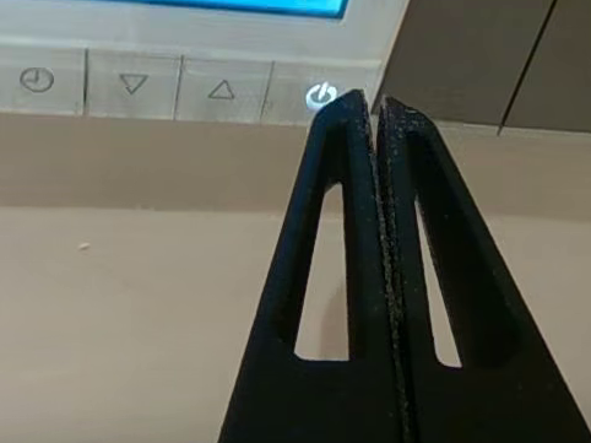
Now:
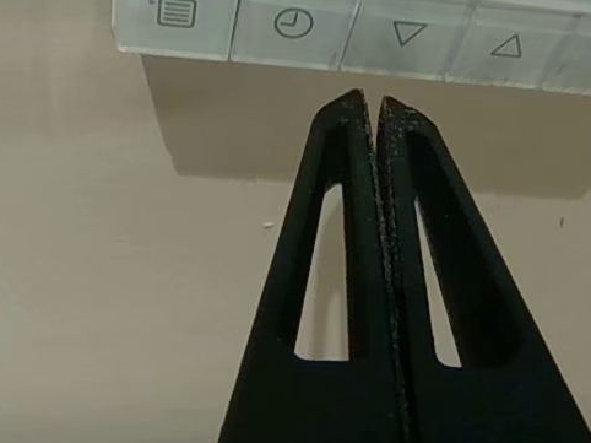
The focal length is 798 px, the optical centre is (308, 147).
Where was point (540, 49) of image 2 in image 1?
[248, 91]
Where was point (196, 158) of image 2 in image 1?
[3, 193]
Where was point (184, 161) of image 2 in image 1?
out of view
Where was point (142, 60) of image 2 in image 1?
out of view
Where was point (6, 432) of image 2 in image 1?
out of view
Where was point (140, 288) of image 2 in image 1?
out of view
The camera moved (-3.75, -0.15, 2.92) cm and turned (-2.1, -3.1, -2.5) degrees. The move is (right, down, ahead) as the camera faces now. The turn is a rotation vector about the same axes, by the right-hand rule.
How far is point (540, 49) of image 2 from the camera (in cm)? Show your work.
In image 1: (248, 91)
Lens distortion: small
With the camera's turn undone = (248, 91) rotated by (2.1, 3.1, 2.5) degrees = (294, 60)
Disparity in x = 294 - 540 = -246 px
Pixels from centre = 294 - 308 = -14 px
Depth = (focal length * move right - pixels from centre * move ahead) / disparity = (798 * (-3.75) - (-14) * 2.92) / (-246) = (-2992.5 - (-40.88)) / (-246) = -2951.62 / (-246) = 12.0 cm
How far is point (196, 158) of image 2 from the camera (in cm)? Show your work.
In image 1: (3, 193)
Lens distortion: small
With the camera's turn undone = (3, 193) rotated by (2.1, 3.1, 2.5) degrees = (51, 151)
Disparity in x = 51 - 196 = -145 px
Pixels from centre = 51 - 308 = -257 px
Depth = (focal length * move right - pixels from centre * move ahead) / disparity = (798 * (-3.75) - (-257) * 2.92) / (-145) = (-2992.5 - (-750.44)) / (-145) = -2242.06 / (-145) = 15.5 cm
